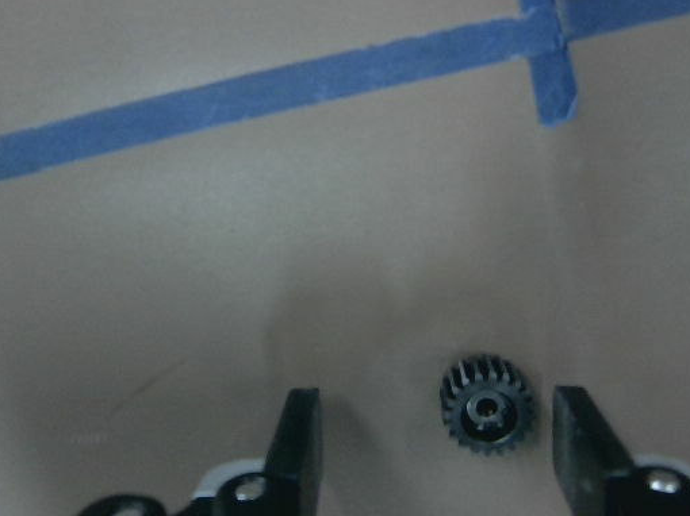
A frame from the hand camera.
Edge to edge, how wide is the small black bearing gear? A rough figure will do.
2 cm.
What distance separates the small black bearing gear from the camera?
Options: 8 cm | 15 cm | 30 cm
15 cm
